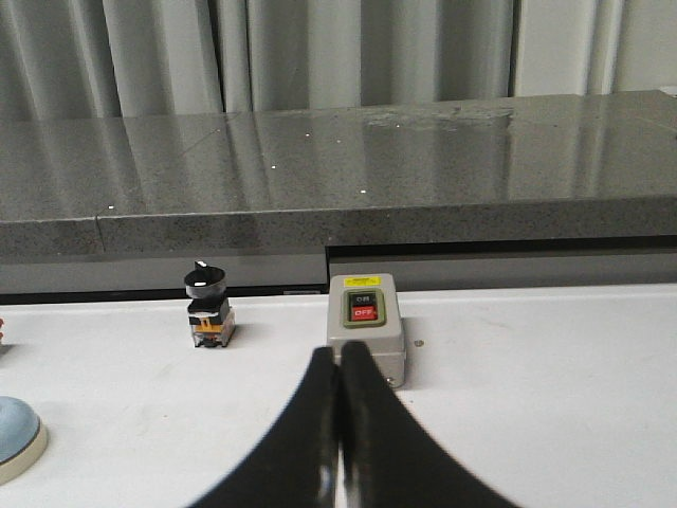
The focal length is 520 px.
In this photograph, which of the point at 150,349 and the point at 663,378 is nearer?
the point at 663,378

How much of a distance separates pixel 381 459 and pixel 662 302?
20.62 inches

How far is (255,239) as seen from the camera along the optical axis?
0.52 metres

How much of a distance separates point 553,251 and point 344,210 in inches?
8.41

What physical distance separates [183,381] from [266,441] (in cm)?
37.8

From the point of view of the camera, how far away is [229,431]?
37.4 cm

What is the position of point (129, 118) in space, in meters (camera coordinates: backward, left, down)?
(-1.089, 0.426, -0.257)

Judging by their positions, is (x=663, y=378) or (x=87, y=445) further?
(x=663, y=378)

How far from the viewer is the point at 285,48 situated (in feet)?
3.53

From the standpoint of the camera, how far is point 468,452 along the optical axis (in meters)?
0.34

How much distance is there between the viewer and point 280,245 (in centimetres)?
51.9

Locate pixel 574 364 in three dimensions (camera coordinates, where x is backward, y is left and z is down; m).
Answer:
(-0.418, -0.191, 0.098)

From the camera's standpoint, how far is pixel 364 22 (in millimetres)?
1041

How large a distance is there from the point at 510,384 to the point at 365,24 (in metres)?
0.85

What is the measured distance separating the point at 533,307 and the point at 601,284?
89mm

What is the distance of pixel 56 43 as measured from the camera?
43.03 inches

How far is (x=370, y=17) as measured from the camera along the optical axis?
3.441 feet

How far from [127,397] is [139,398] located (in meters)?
0.01

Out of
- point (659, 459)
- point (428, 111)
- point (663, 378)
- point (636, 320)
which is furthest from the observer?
point (428, 111)

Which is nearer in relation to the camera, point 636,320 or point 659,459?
point 659,459

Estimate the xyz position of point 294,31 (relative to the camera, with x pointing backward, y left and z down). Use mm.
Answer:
(-1075, 83, -432)

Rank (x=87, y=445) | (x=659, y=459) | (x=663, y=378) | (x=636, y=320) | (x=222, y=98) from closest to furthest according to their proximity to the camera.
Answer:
(x=659, y=459) < (x=87, y=445) < (x=663, y=378) < (x=636, y=320) < (x=222, y=98)

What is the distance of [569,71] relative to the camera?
3.410 ft
